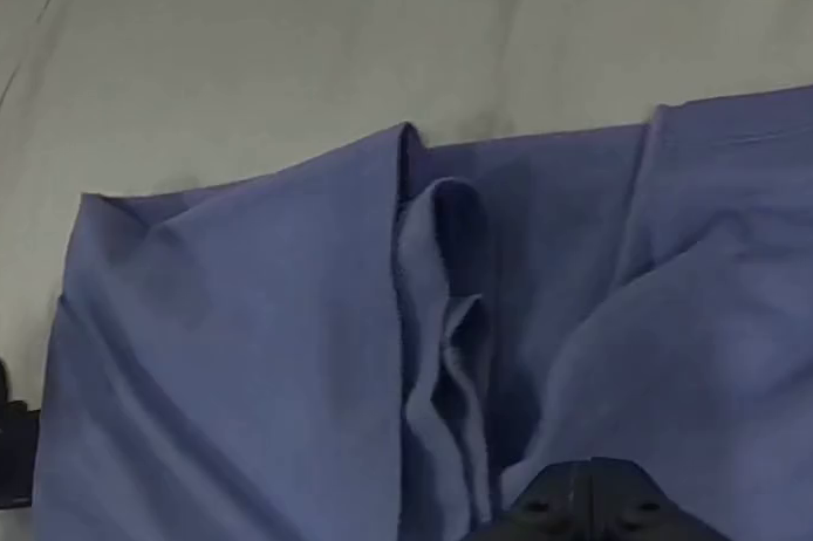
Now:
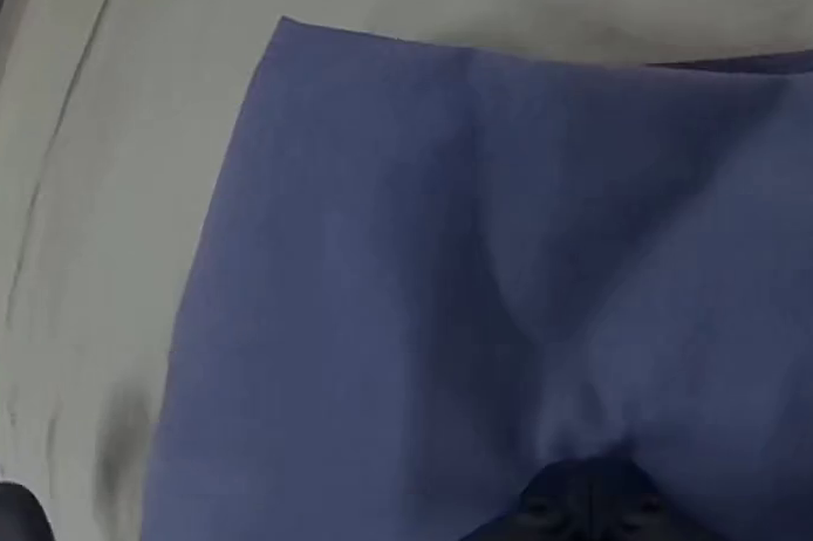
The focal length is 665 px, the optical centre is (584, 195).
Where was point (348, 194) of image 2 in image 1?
[114, 266]
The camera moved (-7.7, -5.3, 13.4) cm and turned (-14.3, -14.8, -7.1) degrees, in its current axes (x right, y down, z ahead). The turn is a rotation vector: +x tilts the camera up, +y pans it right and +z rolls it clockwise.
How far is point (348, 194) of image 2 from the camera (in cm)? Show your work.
In image 1: (114, 266)
Lens distortion: too large to triangulate
Depth ≈ 13.2 cm
